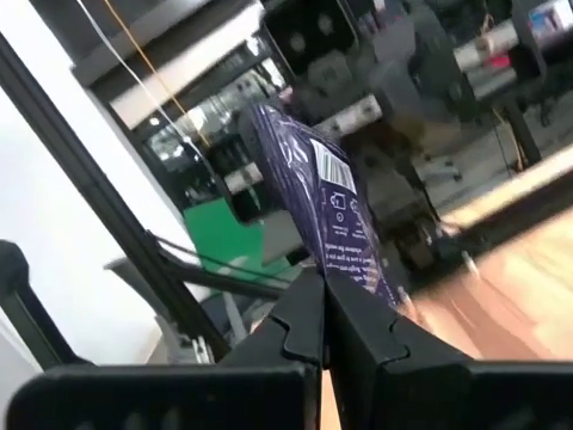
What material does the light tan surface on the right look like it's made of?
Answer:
Wood
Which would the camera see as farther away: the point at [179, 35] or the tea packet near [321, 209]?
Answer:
Between the point at [179, 35] and the tea packet near [321, 209], the more distant from the lens is the point at [179, 35].
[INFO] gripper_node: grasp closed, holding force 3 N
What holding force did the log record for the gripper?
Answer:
The log recorded a holding force of 3 N.
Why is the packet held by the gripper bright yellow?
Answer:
The packet isn't yellow; it's dark purple.
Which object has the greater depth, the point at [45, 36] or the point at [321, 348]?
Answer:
As for the point at [45, 36] and the point at [321, 348], the farther away is the point at [45, 36].
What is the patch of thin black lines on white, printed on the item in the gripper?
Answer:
Barcode
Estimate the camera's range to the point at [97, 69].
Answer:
The depth at the point at [97, 69] is 10.2 ft.
